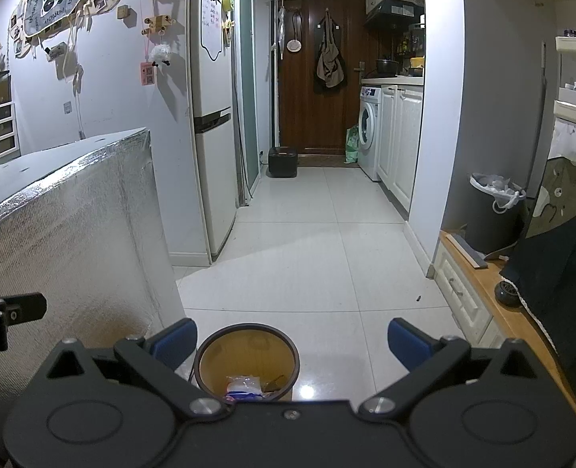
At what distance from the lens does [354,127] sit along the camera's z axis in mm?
2831

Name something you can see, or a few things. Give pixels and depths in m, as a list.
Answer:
- wrapper (244,385): 0.715 m
- brown door (320,78): 2.768 m
- tall fridge (212,130): 1.271 m
- white liner (511,197): 0.837 m
- washing machine (368,130): 2.383 m
- low wooden-topped cabinet (484,285): 0.842 m

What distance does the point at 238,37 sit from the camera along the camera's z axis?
151.6 centimetres

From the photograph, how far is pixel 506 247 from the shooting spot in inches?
36.84

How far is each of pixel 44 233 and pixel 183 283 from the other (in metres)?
1.04

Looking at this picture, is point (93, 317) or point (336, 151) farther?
point (336, 151)

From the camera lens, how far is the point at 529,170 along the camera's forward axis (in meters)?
0.93

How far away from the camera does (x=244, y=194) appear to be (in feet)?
6.54

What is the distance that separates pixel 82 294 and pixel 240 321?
30.17 inches

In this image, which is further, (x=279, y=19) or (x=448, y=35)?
(x=279, y=19)

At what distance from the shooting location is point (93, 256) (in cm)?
41.2

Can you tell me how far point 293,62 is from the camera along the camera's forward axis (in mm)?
2702

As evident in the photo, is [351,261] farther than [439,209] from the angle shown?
Yes

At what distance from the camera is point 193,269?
54.76 inches

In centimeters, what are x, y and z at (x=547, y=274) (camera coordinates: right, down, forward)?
(75.8, 10.9, 61.7)

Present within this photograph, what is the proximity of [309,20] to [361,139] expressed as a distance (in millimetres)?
1405

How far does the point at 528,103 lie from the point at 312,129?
2.40 m

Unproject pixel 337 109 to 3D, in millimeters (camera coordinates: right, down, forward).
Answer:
(519, -1332, 2937)
